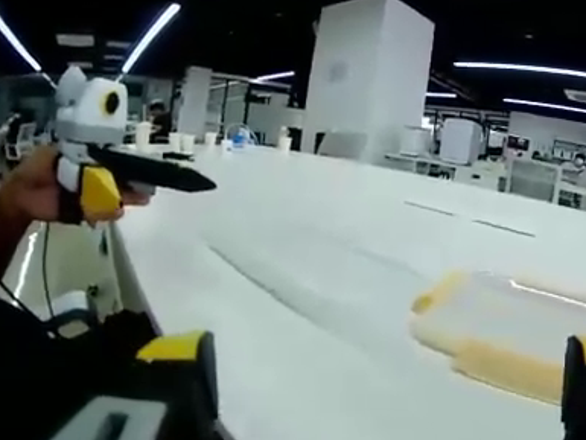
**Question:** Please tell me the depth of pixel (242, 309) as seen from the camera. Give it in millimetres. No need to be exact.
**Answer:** 250

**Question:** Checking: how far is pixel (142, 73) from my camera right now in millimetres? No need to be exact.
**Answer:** 5539

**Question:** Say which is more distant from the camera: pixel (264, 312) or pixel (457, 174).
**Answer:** pixel (457, 174)

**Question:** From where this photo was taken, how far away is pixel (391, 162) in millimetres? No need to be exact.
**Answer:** 3189

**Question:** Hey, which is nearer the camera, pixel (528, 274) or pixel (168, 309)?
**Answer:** pixel (168, 309)

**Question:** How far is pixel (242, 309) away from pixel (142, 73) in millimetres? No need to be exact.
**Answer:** 6814

